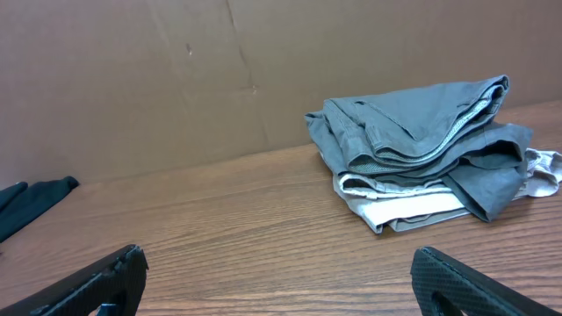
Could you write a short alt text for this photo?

A pile of folded grey and white fabric rests on a wooden surface between two black gripper fingers.

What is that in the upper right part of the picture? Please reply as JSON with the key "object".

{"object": "stack of folded cloth"}

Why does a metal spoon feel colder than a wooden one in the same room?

Metal conducts heat away from your hand faster than wood does, so it feels colder.

Is pixel (465, 132) nearer to the point the photo was taken from than the grey garment near (413, 123)? Return JSON.

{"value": true}

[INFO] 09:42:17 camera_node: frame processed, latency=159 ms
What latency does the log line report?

The log line reports a latency of 159 ms.

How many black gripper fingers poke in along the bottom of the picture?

Two fingers

i need the depth for pixel (154, 220)
(Unit: centimetres) Round it. Return JSON.

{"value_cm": 50}

What distance is there between the grey garment near (413, 123) and pixel (246, 197)? (Unit: centimetres) Round it. Return JSON.

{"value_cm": 29}

